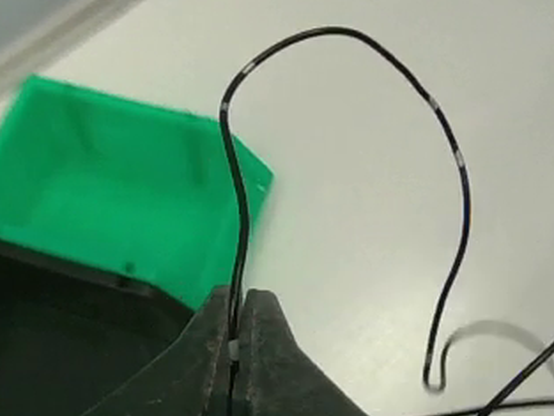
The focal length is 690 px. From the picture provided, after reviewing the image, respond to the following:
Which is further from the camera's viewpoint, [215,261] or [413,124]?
[413,124]

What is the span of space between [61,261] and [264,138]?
0.657 ft

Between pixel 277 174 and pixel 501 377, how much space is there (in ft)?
0.713

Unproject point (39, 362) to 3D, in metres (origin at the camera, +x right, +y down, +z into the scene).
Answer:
(-0.158, 0.103, 0.456)

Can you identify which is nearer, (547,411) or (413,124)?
(547,411)

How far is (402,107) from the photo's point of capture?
563 millimetres

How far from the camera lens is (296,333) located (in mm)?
472

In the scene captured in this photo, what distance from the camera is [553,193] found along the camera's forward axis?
0.527 m

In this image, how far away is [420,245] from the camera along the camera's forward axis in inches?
19.88

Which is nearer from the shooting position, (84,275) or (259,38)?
(84,275)

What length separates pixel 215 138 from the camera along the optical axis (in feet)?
1.527

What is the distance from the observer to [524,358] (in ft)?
1.529

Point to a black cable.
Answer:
(466, 197)

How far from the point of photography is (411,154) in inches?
21.34

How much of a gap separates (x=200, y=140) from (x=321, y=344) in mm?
160

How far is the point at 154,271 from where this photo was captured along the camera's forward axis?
1.344ft

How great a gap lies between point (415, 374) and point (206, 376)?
391mm

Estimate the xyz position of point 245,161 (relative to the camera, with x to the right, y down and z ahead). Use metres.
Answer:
(-0.022, -0.031, 0.477)
